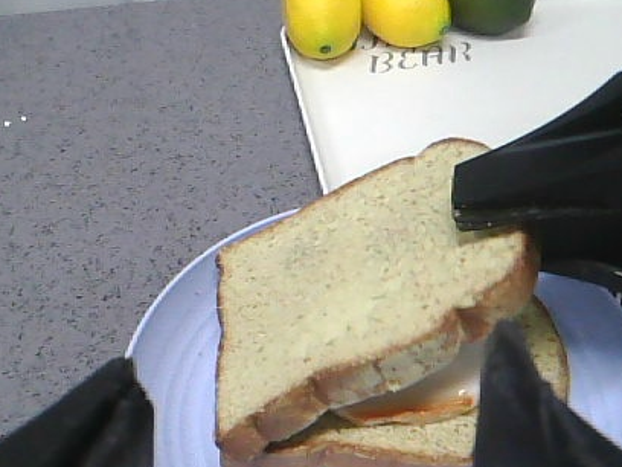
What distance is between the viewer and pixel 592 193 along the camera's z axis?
0.801ft

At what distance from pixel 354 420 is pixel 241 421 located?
0.047 metres

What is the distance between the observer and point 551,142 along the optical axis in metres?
0.261

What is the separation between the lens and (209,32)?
63.2cm

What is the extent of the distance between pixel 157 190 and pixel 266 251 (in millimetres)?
160

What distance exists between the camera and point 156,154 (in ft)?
1.639

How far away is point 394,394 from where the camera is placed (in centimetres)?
30.1

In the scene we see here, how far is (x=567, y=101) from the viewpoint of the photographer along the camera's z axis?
0.516 m

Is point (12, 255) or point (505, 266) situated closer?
point (505, 266)

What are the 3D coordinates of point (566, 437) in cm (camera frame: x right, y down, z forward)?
(3.1, 2.4, 8.9)

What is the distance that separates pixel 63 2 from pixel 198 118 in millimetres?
231

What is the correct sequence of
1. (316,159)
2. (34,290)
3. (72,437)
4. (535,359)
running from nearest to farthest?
(72,437)
(535,359)
(34,290)
(316,159)

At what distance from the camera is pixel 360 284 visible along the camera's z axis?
0.293m

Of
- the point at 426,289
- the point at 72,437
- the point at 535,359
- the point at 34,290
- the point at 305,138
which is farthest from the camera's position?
the point at 305,138

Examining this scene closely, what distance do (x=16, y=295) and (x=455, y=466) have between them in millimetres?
251

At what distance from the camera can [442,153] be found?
0.320m

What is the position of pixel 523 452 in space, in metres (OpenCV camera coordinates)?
(0.028, 0.029, 0.097)

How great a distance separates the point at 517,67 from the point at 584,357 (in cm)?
28.2

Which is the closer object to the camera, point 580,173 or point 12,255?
point 580,173

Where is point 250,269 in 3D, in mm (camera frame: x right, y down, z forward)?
(-27, 16, 331)

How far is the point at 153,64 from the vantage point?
23.38 inches

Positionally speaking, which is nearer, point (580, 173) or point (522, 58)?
point (580, 173)

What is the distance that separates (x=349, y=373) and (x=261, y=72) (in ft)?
1.166
